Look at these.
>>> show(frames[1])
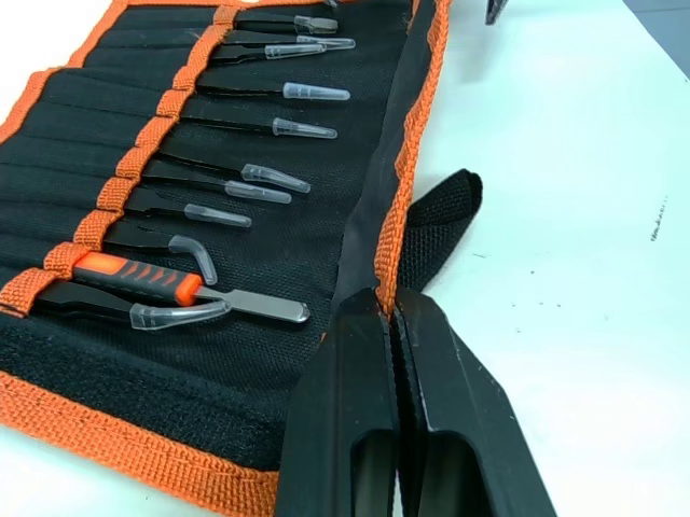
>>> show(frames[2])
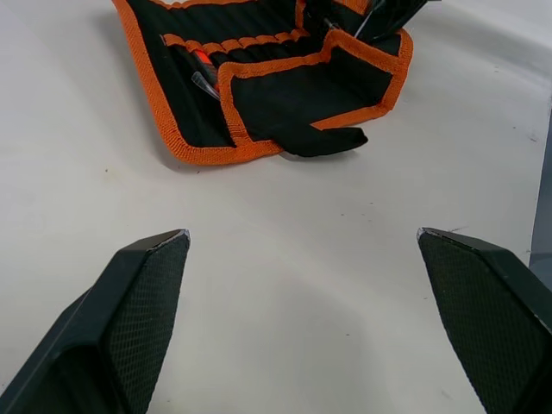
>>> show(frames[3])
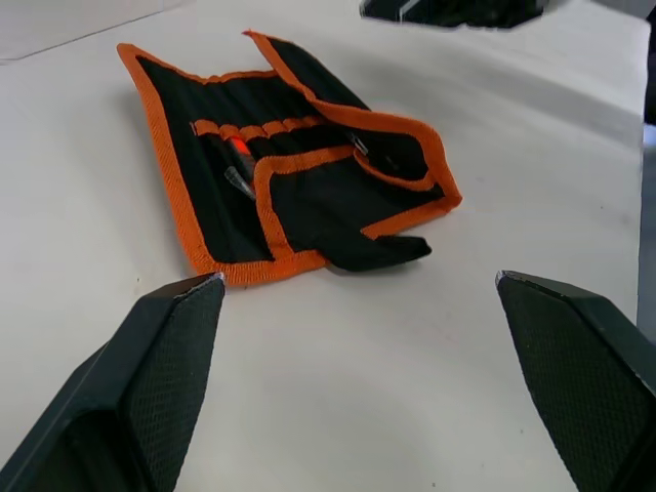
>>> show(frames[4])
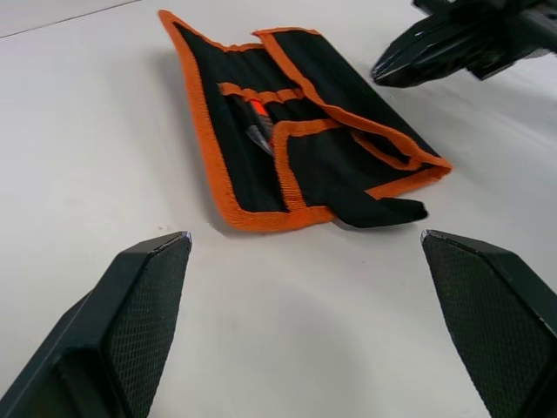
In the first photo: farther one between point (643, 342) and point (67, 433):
point (643, 342)
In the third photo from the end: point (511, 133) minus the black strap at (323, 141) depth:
62 mm
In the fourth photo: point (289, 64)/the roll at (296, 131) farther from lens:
point (289, 64)
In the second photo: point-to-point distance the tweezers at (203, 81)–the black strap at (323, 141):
77 mm
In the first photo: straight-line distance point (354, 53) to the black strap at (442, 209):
100 mm
